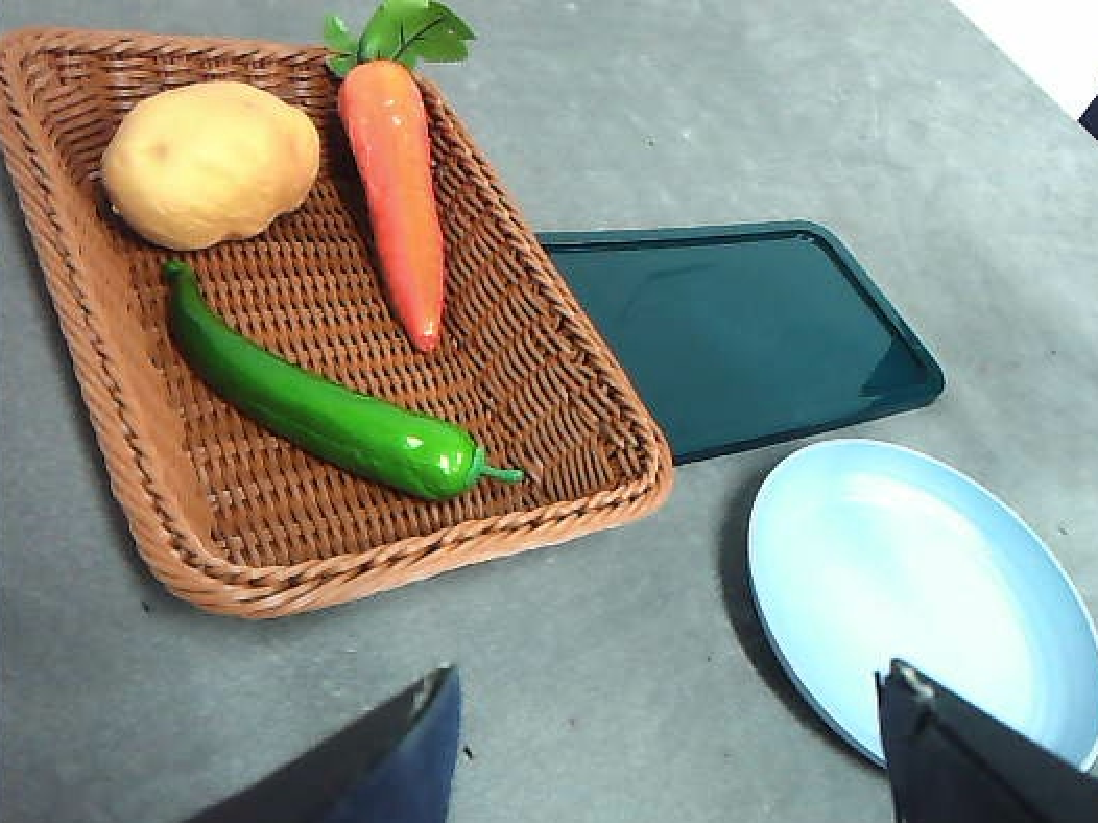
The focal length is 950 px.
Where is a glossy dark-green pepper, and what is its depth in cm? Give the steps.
Position in the image: (418, 454)
Edge pixels: (172, 313), (465, 487)
Apparent size = sqrt((465 - 172)**2 + (487 - 313)**2) = 341 px
Physical size ~ 13.3 cm
Distance = focal length * physical size / apparent size = 950 * 13.3 / 341 = 37.1 cm
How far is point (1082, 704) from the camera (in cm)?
47.2
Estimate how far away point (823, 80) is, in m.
0.824
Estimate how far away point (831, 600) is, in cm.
46.3
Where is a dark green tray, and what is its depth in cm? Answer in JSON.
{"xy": [752, 335], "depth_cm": 56.3}
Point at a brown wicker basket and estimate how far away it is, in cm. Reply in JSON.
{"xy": [251, 527], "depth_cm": 35.4}
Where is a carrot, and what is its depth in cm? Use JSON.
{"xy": [380, 109], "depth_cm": 43.5}
